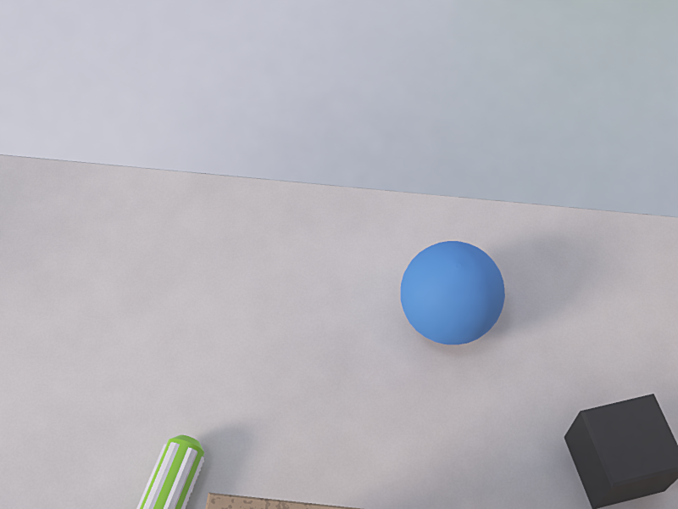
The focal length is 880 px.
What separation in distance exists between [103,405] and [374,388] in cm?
11.1

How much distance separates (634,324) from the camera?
1.244 feet

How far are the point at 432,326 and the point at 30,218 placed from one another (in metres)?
0.195

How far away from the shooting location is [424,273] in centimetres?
34.7

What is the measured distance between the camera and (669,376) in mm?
366

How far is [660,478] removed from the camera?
1.047 ft

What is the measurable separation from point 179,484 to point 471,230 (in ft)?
0.568

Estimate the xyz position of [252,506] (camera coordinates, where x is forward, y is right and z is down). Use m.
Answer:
(0.251, -0.025, 0.072)

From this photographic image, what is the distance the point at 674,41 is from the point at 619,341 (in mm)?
1216

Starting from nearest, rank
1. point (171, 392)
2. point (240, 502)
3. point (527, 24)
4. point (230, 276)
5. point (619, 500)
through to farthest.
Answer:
point (240, 502) → point (619, 500) → point (171, 392) → point (230, 276) → point (527, 24)

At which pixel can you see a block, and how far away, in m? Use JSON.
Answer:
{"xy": [623, 450], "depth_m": 0.318}

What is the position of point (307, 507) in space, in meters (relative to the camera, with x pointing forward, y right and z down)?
(0.251, -0.009, 0.072)

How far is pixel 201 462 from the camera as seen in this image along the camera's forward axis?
33.7cm

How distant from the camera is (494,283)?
34.8 centimetres

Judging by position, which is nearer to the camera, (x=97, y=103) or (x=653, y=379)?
(x=653, y=379)

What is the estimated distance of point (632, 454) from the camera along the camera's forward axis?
0.317 meters

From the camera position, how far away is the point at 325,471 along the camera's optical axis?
0.344 meters

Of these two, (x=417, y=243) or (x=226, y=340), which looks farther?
(x=417, y=243)
